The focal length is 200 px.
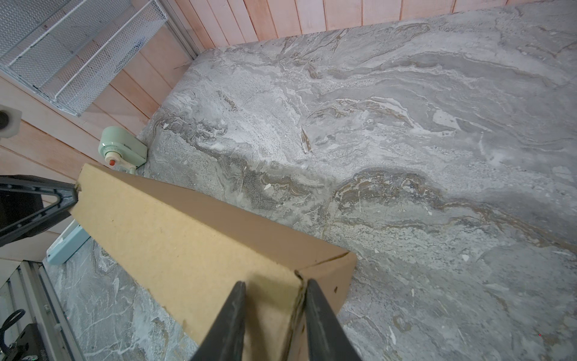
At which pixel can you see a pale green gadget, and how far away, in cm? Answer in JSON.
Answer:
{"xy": [123, 149], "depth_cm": 44.6}

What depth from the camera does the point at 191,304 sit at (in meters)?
0.110

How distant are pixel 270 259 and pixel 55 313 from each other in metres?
0.575

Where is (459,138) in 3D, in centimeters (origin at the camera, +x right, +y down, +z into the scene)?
(22.4, -4.2, 24.4)

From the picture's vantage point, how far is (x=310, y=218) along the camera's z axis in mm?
271

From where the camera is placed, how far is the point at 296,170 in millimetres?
315

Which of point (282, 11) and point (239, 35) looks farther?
point (239, 35)

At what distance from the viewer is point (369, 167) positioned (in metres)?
0.272

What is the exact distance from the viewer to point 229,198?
34.0cm

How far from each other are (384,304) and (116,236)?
0.251 m

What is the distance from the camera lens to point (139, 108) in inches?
25.31

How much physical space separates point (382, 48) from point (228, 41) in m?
0.456

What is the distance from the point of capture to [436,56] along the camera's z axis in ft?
1.023

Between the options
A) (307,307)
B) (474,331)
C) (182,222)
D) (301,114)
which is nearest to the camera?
(307,307)

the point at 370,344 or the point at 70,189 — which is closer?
the point at 370,344

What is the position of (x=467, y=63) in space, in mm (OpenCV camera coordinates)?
(273, -148, 285)

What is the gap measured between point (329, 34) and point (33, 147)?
73.7 cm

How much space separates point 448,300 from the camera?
0.606 ft
